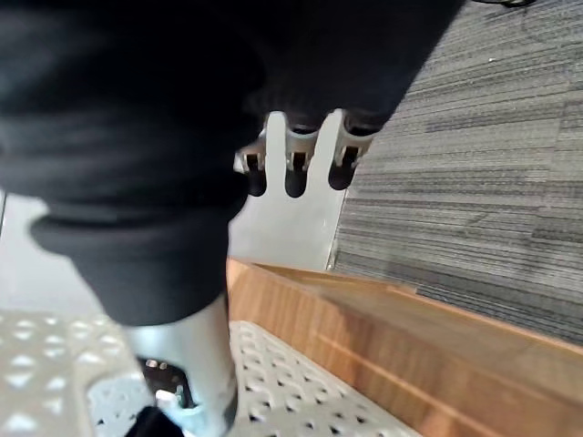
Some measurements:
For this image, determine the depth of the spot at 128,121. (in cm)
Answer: Somewhere near 3.8 centimeters.
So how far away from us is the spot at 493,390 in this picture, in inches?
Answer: Depth: 4.6 inches.
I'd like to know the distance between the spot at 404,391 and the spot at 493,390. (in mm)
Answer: Looks like 37 millimeters.
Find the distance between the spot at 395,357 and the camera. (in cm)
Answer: 14.0 centimeters, roughly.
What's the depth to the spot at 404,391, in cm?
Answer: The camera is 13.3 centimeters from the spot at 404,391.
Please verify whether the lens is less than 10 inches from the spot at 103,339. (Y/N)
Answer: Y.
